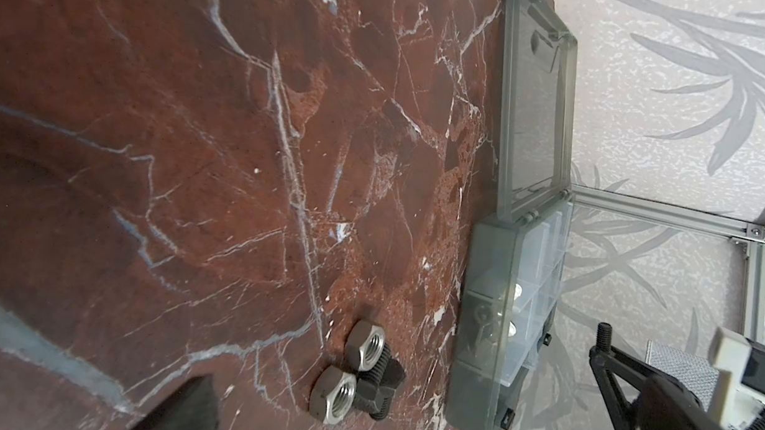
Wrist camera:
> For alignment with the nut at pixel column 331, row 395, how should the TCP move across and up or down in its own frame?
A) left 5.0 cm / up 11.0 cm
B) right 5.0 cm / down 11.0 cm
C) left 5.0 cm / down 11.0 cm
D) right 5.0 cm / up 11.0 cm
C
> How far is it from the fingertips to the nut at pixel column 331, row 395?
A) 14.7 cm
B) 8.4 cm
A
